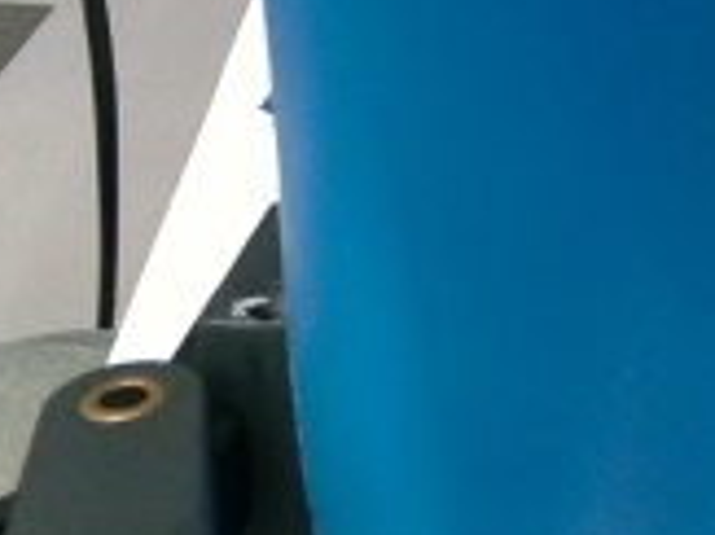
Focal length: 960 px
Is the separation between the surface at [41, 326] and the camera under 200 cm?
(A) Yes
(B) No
(A)
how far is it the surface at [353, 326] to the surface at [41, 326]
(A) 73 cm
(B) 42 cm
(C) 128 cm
(C)
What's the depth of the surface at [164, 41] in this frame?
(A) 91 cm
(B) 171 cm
(B)
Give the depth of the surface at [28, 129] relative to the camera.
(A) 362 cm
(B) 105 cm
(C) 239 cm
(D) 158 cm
(D)
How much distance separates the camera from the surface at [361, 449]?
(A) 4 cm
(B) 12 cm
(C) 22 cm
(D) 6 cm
(D)
